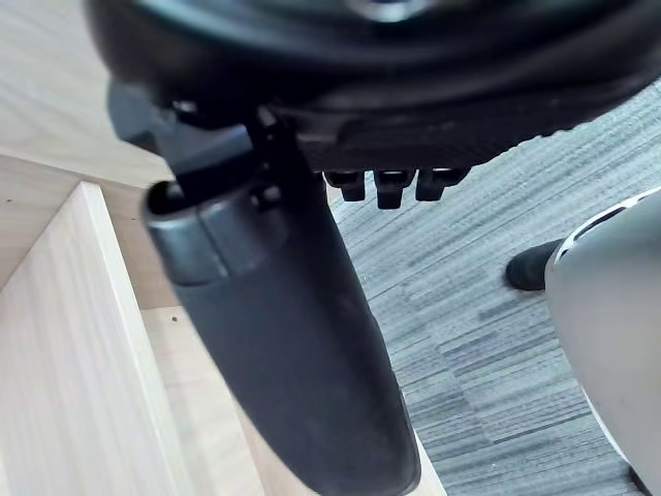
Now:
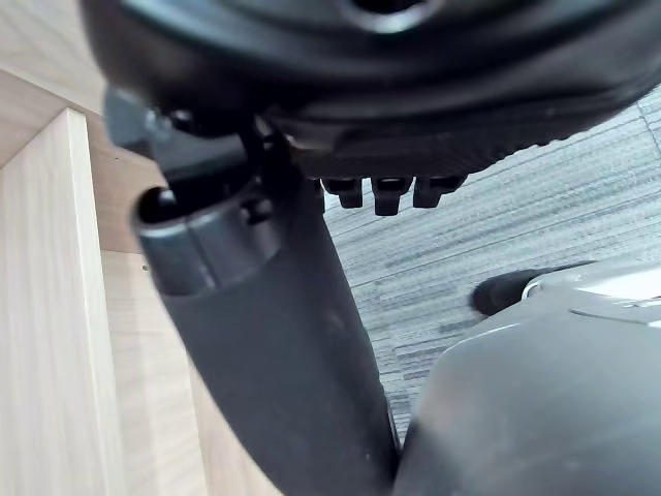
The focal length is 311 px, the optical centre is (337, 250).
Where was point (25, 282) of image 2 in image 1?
[72, 355]
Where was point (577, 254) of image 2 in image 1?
[603, 210]
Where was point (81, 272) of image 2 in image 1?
[125, 333]
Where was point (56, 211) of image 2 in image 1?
[89, 280]
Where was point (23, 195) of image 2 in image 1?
[54, 272]
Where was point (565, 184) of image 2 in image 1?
[571, 144]
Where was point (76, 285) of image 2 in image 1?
[123, 347]
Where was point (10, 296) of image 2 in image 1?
[60, 371]
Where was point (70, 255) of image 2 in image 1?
[112, 319]
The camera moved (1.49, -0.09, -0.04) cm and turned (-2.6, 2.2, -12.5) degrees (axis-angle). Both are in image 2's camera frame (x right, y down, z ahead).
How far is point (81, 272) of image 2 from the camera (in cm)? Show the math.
Same point in image 1: (125, 333)
Lens distortion: small
Corrected for the turn = (125, 333) rotated by (2.6, -2.2, 12.5) degrees = (97, 270)
Disparity in x = 97 − 81 = 16 px
Pixels from centre = 97 − 337 = -240 px
Depth = (focal length × move right − pixels from centre × move ahead) / disparity = (311 × 1.49 − (-240) × (-0.04)) / 16 = (463.39 − 9.6) / 16 = 453.79 / 16 = 28.4 cm
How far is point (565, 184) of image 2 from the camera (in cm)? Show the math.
Same point in image 1: (571, 144)
Lens distortion: small
Corrected for the turn = (571, 144) rotated by (2.6, -2.2, 12.5) degrees = (574, 183)
Disparity in x = 574 − 565 = 9 px, too small to triangulate
Estimated depth ≈ 52.8 cm
